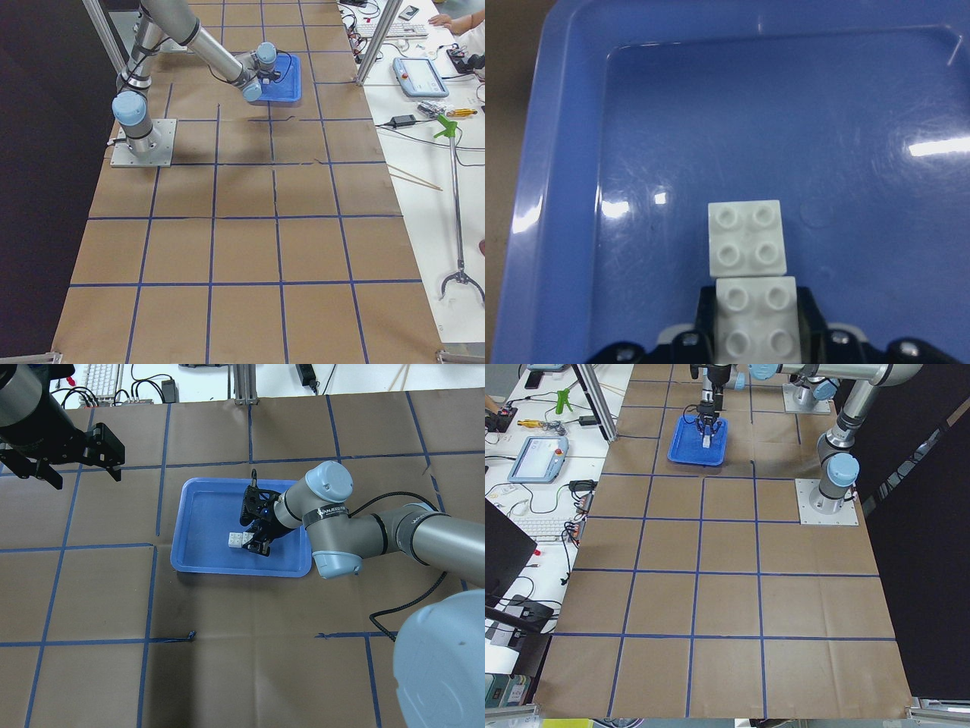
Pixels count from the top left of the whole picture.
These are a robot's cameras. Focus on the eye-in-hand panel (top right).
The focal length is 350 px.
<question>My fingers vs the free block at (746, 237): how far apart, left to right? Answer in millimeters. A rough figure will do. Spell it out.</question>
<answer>Four millimetres left</answer>
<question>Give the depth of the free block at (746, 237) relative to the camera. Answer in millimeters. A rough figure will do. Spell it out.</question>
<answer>One hundred fifty-two millimetres</answer>
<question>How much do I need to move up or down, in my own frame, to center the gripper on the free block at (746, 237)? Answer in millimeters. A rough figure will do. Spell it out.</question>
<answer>Thirty-four millimetres up</answer>
